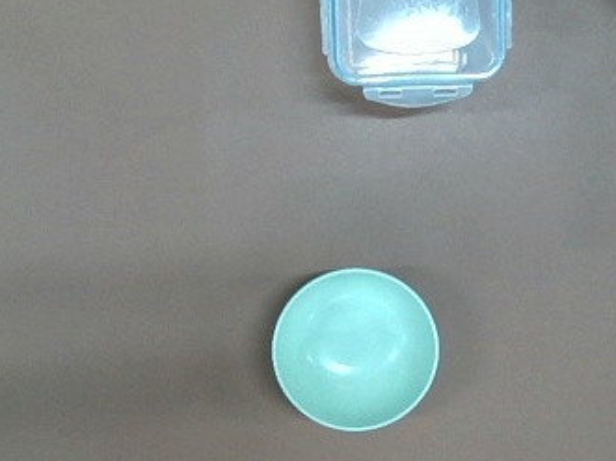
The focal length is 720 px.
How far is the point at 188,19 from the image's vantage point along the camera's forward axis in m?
0.601

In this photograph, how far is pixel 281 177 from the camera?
24.06 inches

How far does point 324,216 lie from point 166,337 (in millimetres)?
173

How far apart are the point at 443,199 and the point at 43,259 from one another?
0.345 meters

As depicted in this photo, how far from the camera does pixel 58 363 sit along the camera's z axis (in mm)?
629

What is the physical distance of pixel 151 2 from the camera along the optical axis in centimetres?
60.0

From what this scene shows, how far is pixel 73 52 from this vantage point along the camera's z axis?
0.605m

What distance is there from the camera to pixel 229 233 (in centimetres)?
61.6

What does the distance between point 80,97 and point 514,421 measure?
464mm

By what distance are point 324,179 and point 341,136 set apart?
3.8cm

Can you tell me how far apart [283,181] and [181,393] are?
206 millimetres

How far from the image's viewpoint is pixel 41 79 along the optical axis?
0.608 meters

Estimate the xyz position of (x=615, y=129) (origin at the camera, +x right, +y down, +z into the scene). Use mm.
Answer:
(257, -85, 600)

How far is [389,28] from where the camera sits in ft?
1.788

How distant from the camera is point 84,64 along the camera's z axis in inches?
23.85

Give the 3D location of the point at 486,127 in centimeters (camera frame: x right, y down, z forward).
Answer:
(14.9, -8.6, 60.4)

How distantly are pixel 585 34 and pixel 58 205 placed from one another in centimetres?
46.2

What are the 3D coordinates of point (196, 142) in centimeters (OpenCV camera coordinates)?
(-9.3, -7.3, 61.0)
